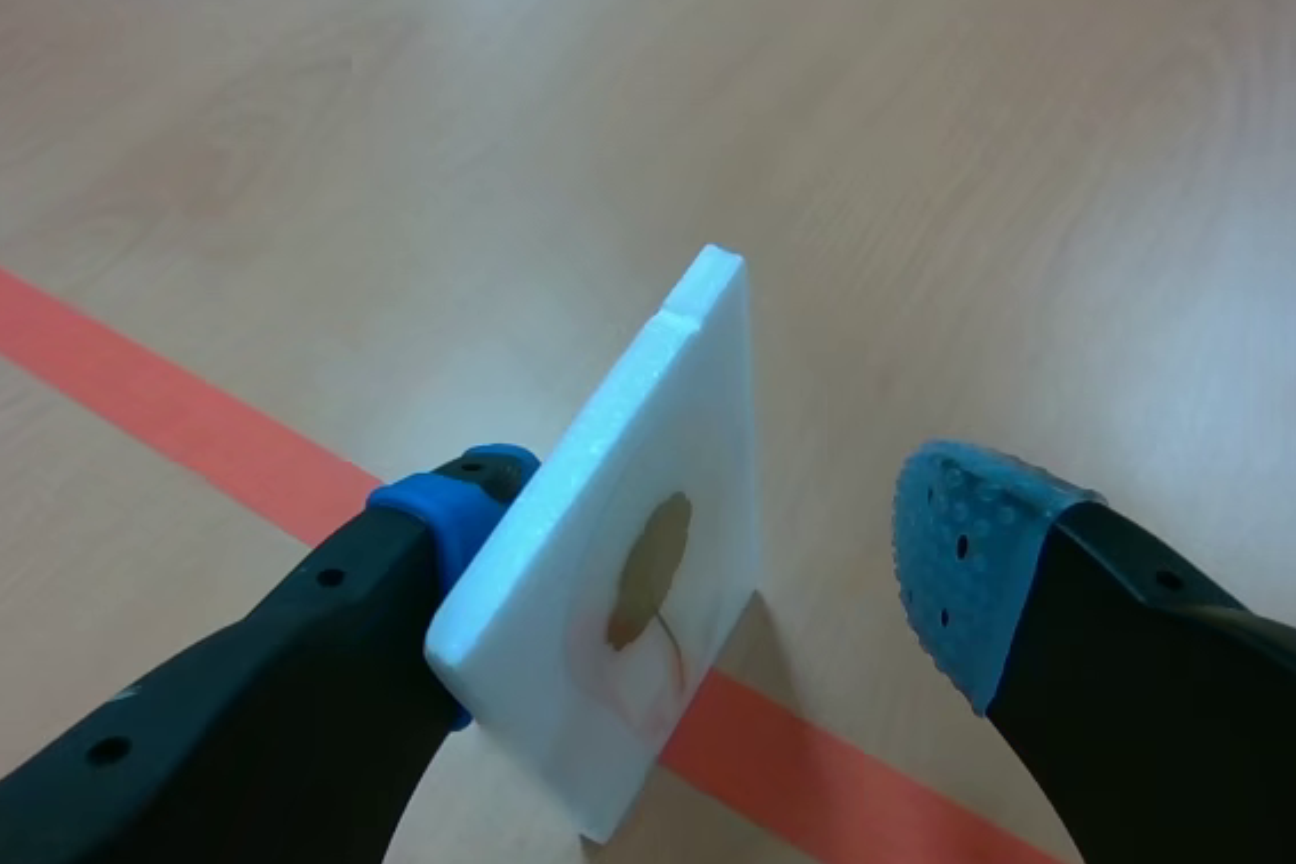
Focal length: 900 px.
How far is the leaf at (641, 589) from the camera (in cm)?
11.3
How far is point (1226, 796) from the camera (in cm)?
8.1
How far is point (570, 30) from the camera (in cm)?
26.6
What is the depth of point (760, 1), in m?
0.268
